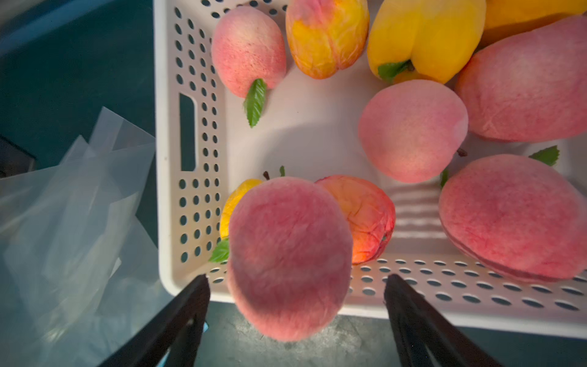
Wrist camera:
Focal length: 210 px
TCP correction for the pink peach located at (367, 208):
5.1 cm right / 0.2 cm up
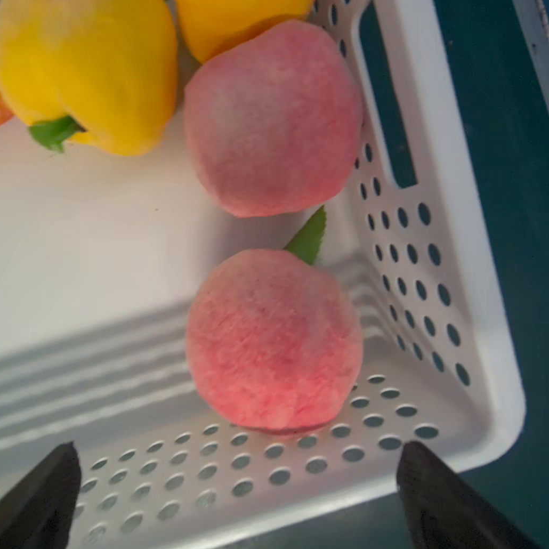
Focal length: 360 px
TCP correction for the yellow fruit located at (82, 55):
5.8 cm left / 9.4 cm up
